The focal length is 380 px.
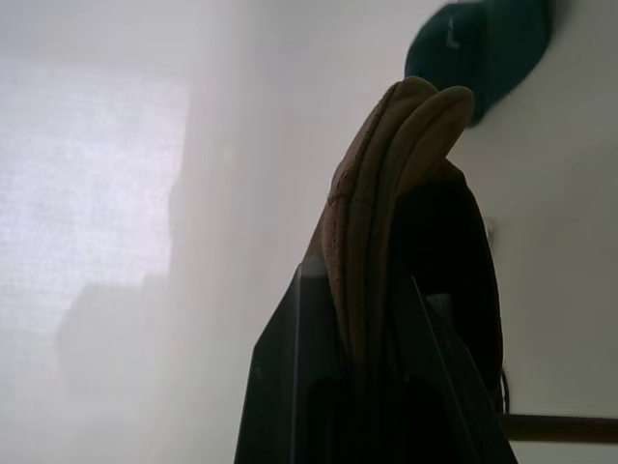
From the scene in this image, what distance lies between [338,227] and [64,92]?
2.078ft

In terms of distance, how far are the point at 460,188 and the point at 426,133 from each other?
0.045m

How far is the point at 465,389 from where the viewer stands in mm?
59

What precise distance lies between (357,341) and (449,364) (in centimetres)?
1.5

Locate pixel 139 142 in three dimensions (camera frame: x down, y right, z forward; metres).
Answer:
(-0.141, -0.258, 0.578)

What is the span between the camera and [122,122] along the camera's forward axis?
0.568 metres

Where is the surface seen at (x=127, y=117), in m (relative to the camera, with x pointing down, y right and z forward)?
(-0.177, -0.271, 0.569)

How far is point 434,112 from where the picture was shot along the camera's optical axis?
9.0 centimetres

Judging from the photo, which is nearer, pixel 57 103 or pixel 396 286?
pixel 396 286

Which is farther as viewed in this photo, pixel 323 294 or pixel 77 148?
pixel 77 148

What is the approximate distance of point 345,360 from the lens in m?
0.062

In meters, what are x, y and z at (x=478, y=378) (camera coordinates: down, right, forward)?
(0.023, 0.027, 0.060)

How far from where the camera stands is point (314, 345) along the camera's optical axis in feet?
0.201

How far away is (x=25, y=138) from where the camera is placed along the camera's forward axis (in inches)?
21.62

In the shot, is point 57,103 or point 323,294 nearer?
point 323,294

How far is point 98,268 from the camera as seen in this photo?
23.57 inches

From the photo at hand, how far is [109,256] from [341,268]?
0.620 m

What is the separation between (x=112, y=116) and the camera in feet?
1.850

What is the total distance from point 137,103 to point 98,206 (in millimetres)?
168

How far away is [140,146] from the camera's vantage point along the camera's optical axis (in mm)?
579
